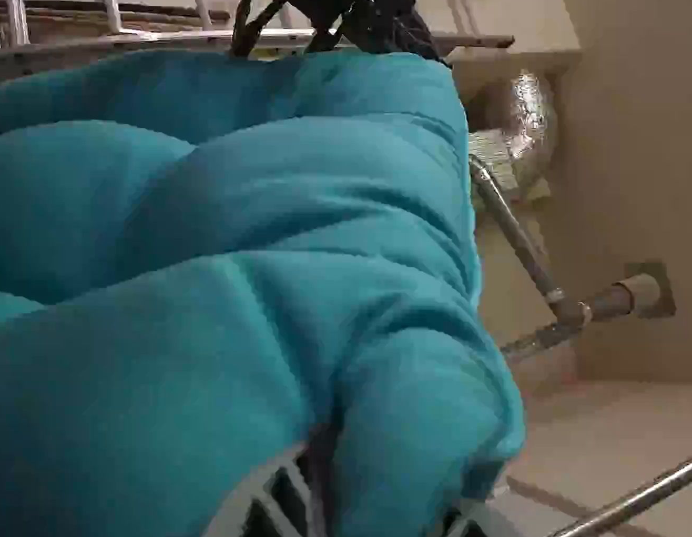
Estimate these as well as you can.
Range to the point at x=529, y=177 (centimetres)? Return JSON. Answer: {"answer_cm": 266.7}
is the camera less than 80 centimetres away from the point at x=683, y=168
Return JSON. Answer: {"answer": false}
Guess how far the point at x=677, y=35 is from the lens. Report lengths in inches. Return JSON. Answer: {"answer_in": 78.4}
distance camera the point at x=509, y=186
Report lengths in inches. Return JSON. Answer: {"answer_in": 99.0}
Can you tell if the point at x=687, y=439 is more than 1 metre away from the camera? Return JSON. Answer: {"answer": true}
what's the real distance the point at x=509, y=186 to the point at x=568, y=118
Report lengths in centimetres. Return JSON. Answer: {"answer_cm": 59.2}
